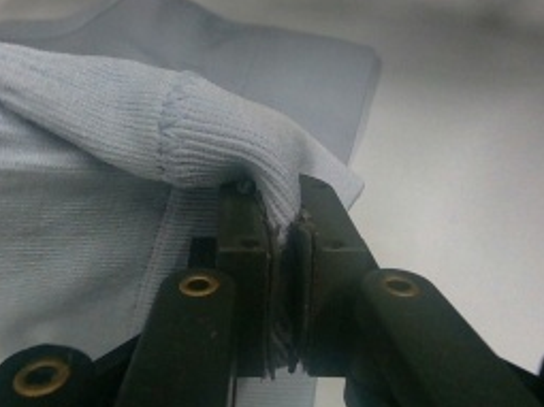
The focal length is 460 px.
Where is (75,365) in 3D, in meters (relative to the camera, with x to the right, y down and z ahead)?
(-0.026, 0.021, 0.058)

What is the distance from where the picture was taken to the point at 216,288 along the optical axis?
2.83 inches

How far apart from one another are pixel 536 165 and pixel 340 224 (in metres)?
0.168

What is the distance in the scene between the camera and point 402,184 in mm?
213

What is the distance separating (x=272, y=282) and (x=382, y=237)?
0.413 ft

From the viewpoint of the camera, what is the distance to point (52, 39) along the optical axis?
9.05 inches

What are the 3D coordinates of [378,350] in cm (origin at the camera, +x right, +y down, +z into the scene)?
(1.5, 2.1, 6.7)

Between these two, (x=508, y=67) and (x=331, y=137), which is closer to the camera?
(x=331, y=137)

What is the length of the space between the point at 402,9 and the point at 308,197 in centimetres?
19.5

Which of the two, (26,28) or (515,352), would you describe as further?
(26,28)

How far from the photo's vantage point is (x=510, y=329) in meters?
0.189

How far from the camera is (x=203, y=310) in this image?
0.067m

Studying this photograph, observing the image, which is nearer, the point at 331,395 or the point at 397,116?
the point at 331,395

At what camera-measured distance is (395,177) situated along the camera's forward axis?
0.214 meters

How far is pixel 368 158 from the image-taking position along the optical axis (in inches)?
8.59

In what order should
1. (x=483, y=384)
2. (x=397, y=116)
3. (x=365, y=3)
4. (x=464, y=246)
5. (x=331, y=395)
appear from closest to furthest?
1. (x=483, y=384)
2. (x=331, y=395)
3. (x=464, y=246)
4. (x=397, y=116)
5. (x=365, y=3)

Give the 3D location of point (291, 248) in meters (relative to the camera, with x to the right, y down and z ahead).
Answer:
(0.004, 0.009, 0.091)

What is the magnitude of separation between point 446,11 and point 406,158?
0.316 feet

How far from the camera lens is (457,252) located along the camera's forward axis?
0.661 ft

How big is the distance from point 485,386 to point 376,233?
0.149 m

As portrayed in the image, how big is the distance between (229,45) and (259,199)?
6.12 inches

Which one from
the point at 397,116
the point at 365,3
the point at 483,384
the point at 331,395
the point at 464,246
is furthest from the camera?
the point at 365,3

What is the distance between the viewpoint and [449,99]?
23.3 cm
